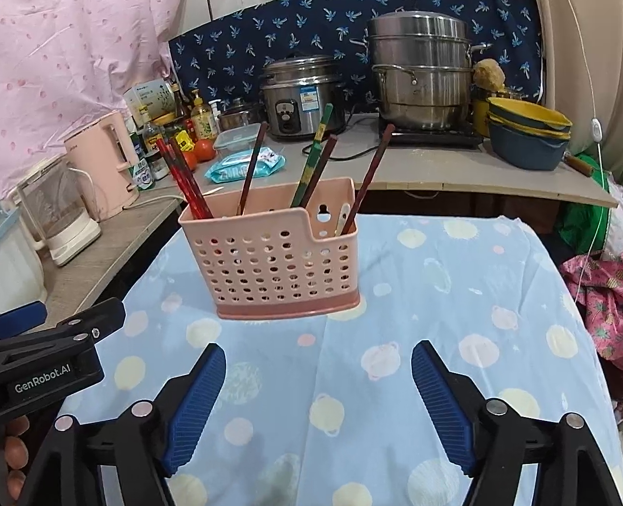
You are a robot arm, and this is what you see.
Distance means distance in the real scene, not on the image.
[INFO] point (x=472, y=412) to point (x=135, y=220) straight line: 67.9 centimetres
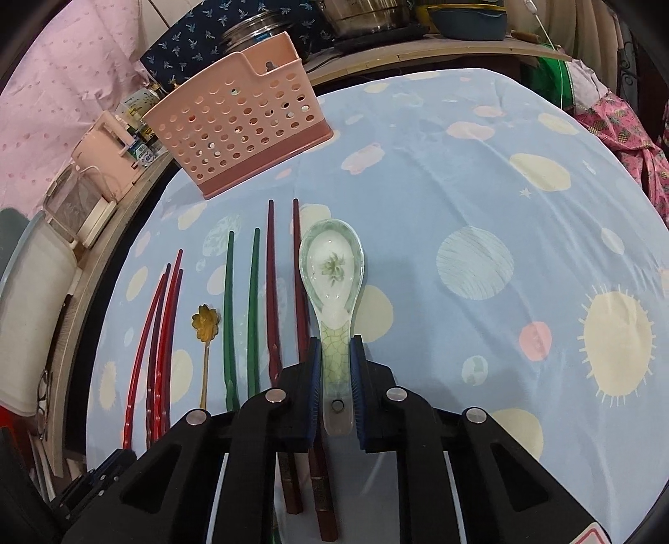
[INFO] point (x=547, y=266) to point (x=342, y=229) straight line: 13.1 centimetres
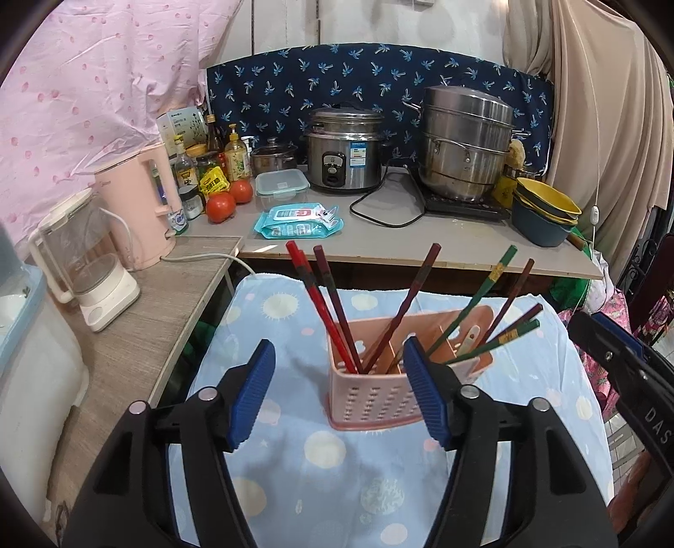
[INFO] point (x=464, y=394) to point (x=501, y=91) straight line: 114.7 centimetres
